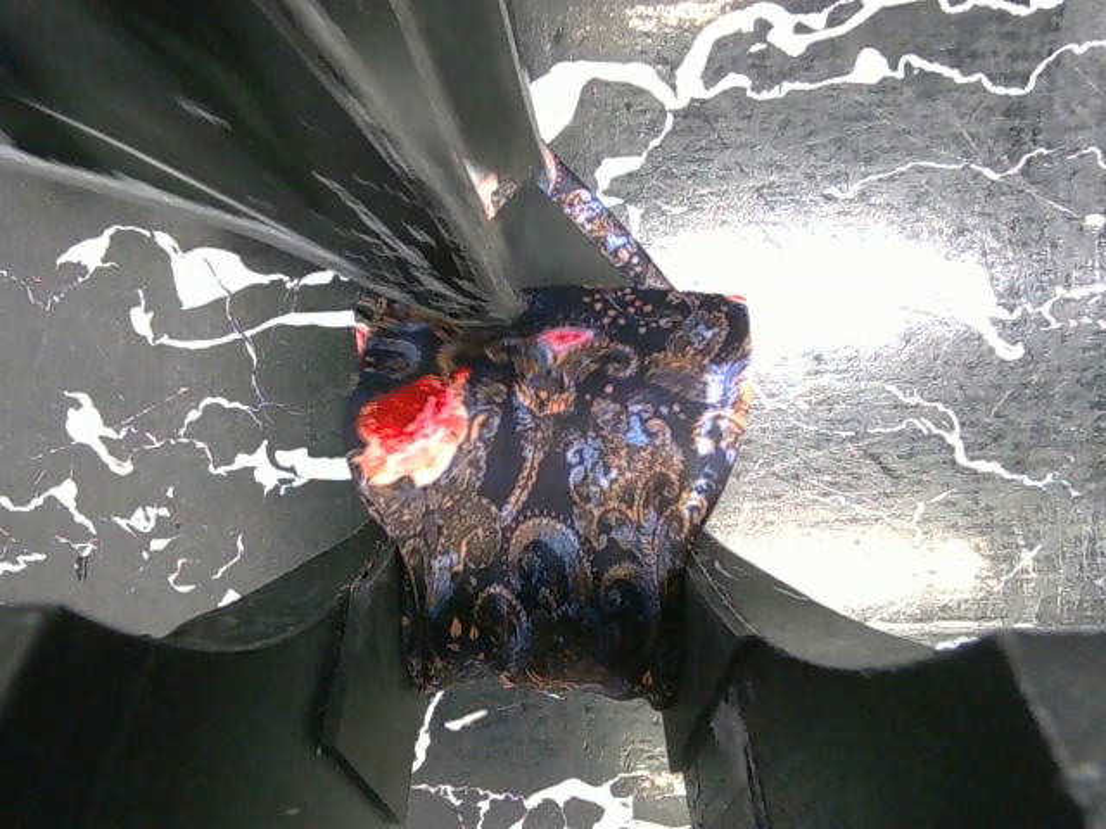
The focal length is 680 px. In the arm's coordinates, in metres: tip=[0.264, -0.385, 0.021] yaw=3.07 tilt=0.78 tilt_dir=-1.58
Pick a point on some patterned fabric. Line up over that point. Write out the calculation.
Patterned fabric: pixel (543, 461)
Spot straight below the gripper: (546, 508)
Error right in the image: about 0.002 m
Error up in the image: about 0.016 m
Image right, in the arm's axes = (cos(yaw), sin(yaw)) = (cos(3.07), sin(3.07)) = (-0.997, 0.072)
Image up, in the arm's axes = (-sin(yaw), cos(yaw)) = (-0.072, -0.997)
Move = error right * image right + error up * image up = 0.002 * (-0.997, 0.072) + 0.016 * (-0.072, -0.997) = (-0.003, -0.016) m
Target = tip + move = (0.264, -0.385) + (-0.003, -0.016) = (0.261, -0.401) m
Distance to move = sqrt((-0.003)^2 + (-0.016)^2) = 0.016 m
Lined up to begin with (within 0.02 m)? 0.016 < 0.02, so yes
